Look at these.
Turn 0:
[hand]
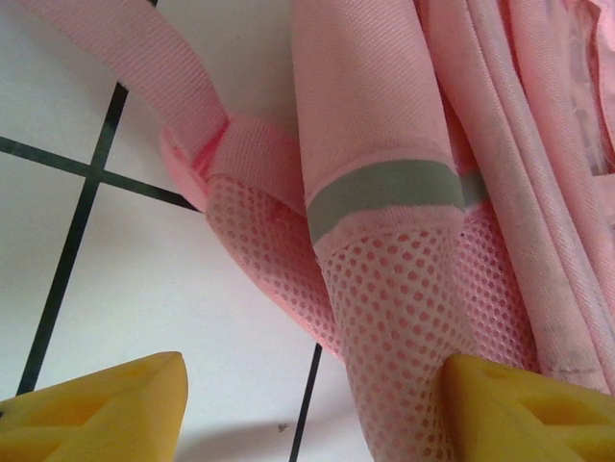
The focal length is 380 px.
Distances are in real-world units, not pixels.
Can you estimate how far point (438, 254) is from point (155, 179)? Roughly 9.3 cm.
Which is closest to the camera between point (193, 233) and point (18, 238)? Point (18, 238).
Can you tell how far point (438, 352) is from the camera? Roughly 8.0 cm.
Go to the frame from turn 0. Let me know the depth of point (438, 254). Roughly 8.3 cm.
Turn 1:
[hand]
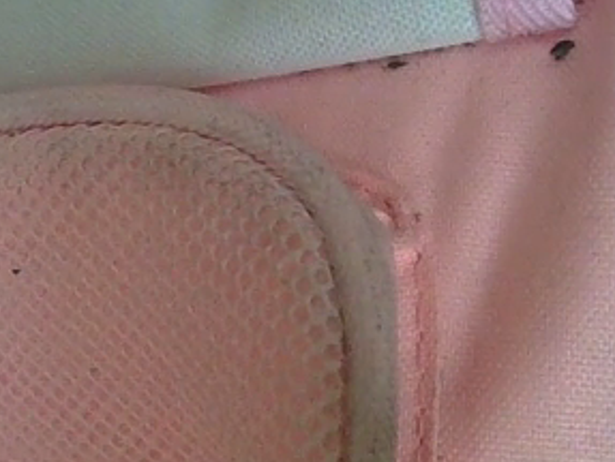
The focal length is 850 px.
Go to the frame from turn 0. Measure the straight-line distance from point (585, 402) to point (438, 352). Roughly 2.6 cm.
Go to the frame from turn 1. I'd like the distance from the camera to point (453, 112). Roughly 12.1 cm.
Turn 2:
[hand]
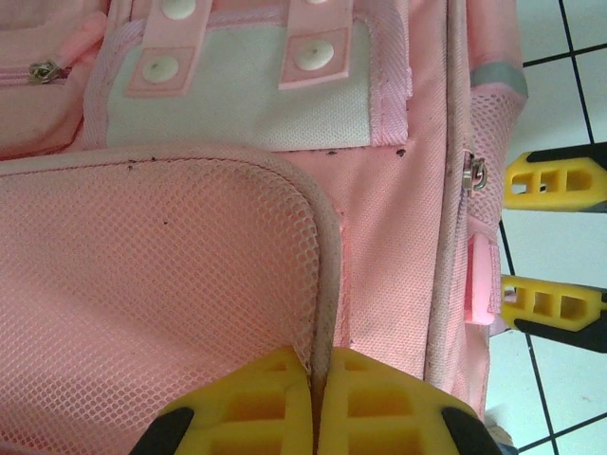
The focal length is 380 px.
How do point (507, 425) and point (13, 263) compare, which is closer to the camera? Point (13, 263).
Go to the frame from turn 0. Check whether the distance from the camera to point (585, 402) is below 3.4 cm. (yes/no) No.
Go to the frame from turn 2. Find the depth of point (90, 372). Roughly 10.8 cm.
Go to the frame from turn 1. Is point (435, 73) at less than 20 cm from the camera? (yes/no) Yes.
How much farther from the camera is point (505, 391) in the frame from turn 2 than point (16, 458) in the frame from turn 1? 19.6 cm.
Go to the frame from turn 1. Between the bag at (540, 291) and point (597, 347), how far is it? Roughly 1.0 cm.
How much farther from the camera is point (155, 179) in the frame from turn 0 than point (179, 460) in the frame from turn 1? 2.8 cm.
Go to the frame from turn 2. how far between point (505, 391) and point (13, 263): Roughly 33.7 cm.
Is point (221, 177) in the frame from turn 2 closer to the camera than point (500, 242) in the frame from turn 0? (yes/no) Yes.
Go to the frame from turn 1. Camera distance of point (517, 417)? Roughly 11.3 cm.
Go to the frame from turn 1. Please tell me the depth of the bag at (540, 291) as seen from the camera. Roughly 11.4 cm.
